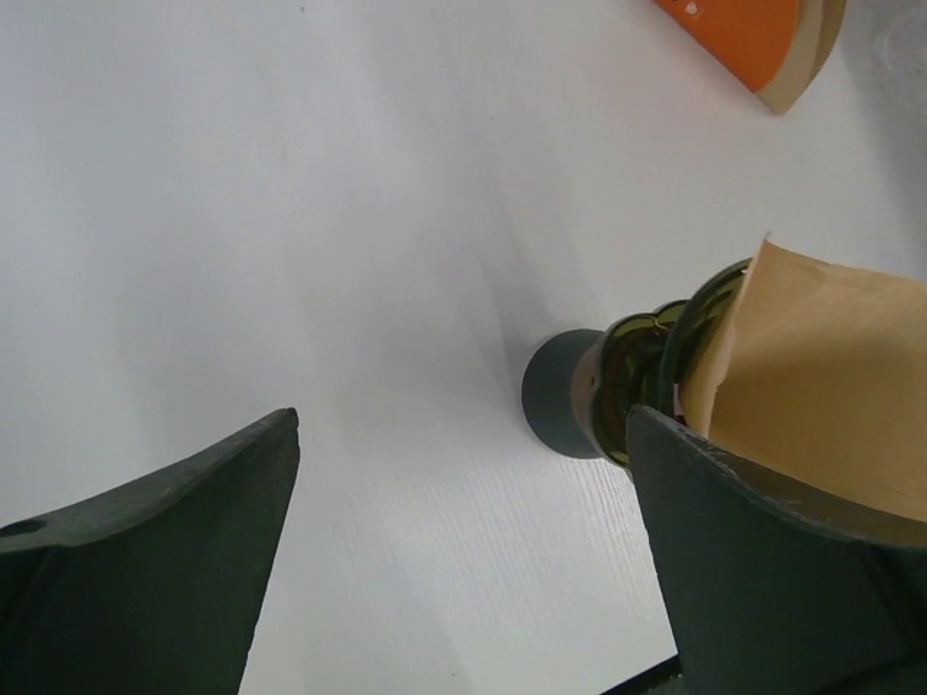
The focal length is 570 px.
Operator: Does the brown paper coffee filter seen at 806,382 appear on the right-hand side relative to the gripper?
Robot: yes
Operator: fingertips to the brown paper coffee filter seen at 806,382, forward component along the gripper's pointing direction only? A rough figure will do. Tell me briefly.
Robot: About 5 cm.
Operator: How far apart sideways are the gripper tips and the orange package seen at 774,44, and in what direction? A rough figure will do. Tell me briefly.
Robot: 22 cm to the right, more or less.
